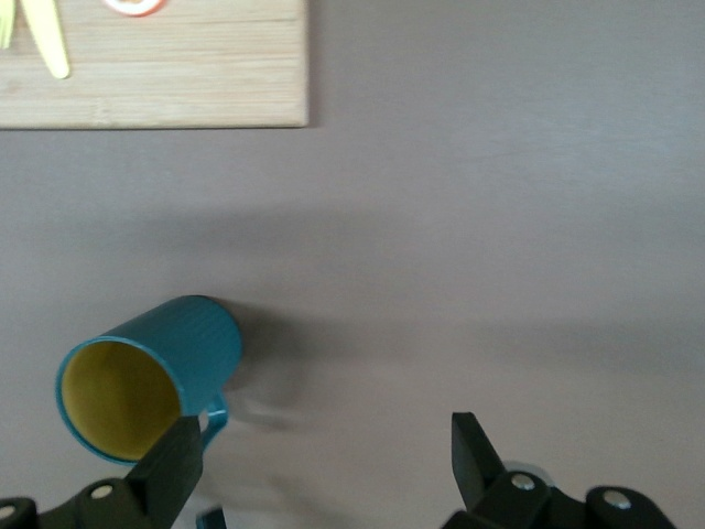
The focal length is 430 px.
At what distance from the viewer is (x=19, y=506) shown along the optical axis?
0.319ft

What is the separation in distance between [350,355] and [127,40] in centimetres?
26.8

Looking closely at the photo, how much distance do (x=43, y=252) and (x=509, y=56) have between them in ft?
1.21

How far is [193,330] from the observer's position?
28.0 centimetres

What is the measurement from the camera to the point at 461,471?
0.441 feet

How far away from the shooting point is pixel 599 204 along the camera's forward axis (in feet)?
0.92

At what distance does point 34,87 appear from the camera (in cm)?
29.5

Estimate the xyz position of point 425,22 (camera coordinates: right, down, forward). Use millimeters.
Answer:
(45, -155, 269)

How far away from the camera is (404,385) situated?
1.050 ft

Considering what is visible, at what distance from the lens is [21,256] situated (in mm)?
335

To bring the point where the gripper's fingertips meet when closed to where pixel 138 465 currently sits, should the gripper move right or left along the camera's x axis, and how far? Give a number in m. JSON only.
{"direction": "left", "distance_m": 0.049}

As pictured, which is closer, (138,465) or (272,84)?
(138,465)

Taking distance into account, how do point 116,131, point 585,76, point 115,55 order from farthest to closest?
point 116,131 > point 115,55 > point 585,76

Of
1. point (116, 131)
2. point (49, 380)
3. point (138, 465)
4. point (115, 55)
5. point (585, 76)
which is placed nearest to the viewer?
point (138, 465)

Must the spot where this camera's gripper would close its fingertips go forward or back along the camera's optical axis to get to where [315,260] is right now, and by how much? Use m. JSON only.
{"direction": "forward", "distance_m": 0.145}

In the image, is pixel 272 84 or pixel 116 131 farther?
pixel 116 131

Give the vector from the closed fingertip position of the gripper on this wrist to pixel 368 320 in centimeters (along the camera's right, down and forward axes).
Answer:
(2.0, -2.0, 14.9)

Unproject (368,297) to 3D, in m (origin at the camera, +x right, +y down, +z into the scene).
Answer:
(0.010, 0.022, 0.310)

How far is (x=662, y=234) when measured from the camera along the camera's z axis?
27.8cm

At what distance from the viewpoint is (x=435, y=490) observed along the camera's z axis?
1.099 feet

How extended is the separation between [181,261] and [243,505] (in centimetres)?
21.3

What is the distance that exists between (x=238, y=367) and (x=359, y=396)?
0.10m

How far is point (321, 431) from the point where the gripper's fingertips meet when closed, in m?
0.19

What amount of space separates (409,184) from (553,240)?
10.5 centimetres

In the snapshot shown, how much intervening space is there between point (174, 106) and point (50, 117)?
9.1cm

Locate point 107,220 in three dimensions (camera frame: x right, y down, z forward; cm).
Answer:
(-18.8, -3.4, 32.1)

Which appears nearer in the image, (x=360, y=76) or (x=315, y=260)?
(x=360, y=76)
